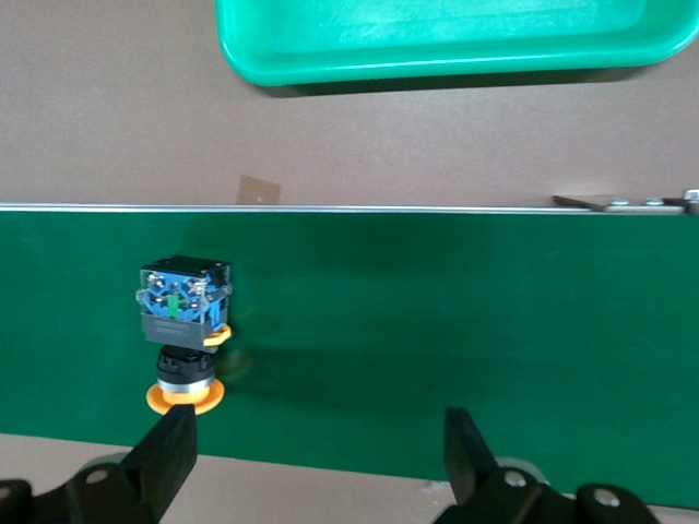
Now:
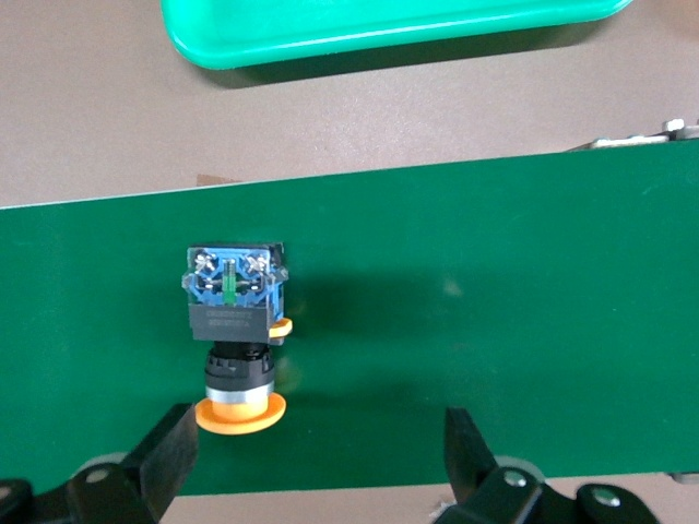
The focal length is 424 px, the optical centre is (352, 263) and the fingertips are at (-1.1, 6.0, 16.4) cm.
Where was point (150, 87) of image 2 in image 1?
[202, 90]
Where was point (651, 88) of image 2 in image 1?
[692, 133]
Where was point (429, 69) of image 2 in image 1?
[468, 94]
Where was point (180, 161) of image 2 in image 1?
[226, 161]
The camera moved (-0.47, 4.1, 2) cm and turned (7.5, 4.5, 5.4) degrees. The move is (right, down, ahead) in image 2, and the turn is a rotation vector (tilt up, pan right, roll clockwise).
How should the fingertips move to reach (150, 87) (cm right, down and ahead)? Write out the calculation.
Same point in image 1: (202, 90)
Lens distortion: small
Corrected for the turn = (202, 90) rotated by (-7.5, -4.5, -5.4) degrees = (157, 163)
Parallax in y = 163 - 87 = 76 px
Pixels from centre = 163 - 263 = -100 px
Depth = (focal length * move down - pixels from centre * move ahead) / parallax = (424 * 4.1 - (-100) * 2) / 76 = (1738.4 - (-200)) / 76 = 1938.4 / 76 = 25.5 cm
Right of the camera: about -12.3 cm
Down from the camera: about -10.7 cm
Offset = (right, down, depth) - fingertips = (-12.3, -10.7, 25.5) - (-1.1, 6.0, 16.4) = (-11.2, -16.7, 9.1) cm
If I closed now, would that point be between the fingertips? no
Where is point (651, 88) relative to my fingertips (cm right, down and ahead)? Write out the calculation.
Same point in image 1: (692, 133)
Lens distortion: small
Corrected for the turn = (692, 133) rotated by (-7.5, -4.5, -5.4) degrees = (621, 170)
Parallax in y = 170 - 88 = 82 px
Pixels from centre = 170 - 263 = -93 px
Depth = (focal length * move down - pixels from centre * move ahead) / parallax = (424 * 4.1 - (-93) * 2) / 82 = (1738.4 - (-186)) / 82 = 1924.4 / 82 = 23.5 cm
Right of the camera: about 16.8 cm
Down from the camera: about -9.8 cm
Offset = (right, down, depth) - fingertips = (16.8, -9.8, 23.5) - (-1.1, 6.0, 16.4) = (17.9, -15.8, 7.1) cm
If I closed now, would that point be between the fingertips? no
